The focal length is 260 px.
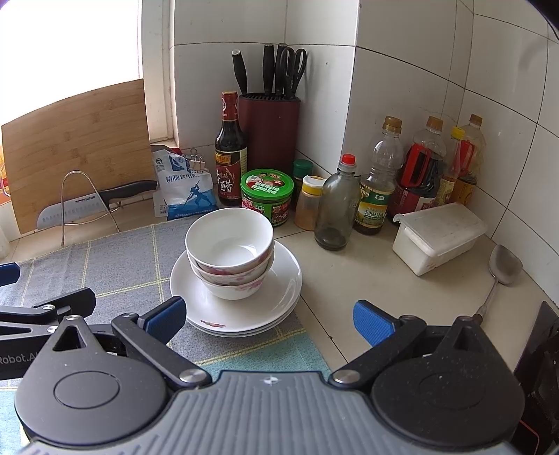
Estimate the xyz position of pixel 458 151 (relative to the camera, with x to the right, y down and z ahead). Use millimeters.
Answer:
(428, -199, 448)

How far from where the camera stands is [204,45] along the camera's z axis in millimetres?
425

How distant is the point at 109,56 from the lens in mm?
457

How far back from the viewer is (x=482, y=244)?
51.3 cm

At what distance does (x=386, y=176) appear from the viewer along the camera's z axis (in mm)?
437

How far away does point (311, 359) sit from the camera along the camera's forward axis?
30.1 centimetres

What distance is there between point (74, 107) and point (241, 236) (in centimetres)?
44.4

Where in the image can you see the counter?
[367, 298]

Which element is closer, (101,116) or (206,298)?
(206,298)

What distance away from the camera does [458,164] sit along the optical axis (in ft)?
1.51

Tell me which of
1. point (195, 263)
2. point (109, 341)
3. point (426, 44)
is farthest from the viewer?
point (426, 44)

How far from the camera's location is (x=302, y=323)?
34.7cm

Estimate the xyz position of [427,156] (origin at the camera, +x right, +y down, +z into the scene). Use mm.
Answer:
(315, -166, 433)

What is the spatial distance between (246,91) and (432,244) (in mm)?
464

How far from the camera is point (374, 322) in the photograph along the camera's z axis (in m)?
0.11

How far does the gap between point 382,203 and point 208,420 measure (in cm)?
48.8

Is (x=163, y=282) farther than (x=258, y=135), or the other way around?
(x=258, y=135)

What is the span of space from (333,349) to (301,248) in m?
0.20
